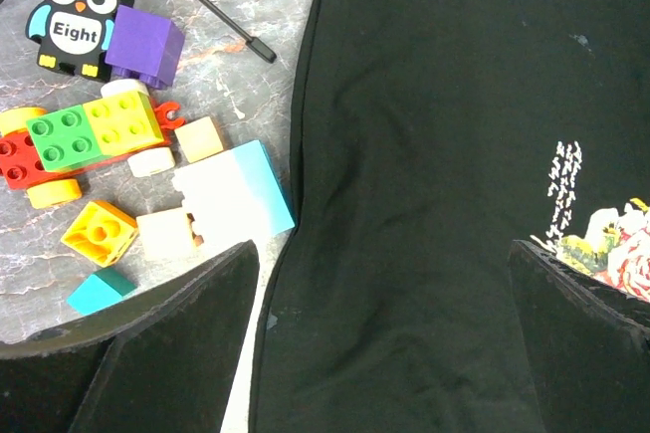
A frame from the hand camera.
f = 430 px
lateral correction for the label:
left by 20 cm
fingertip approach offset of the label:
18 cm
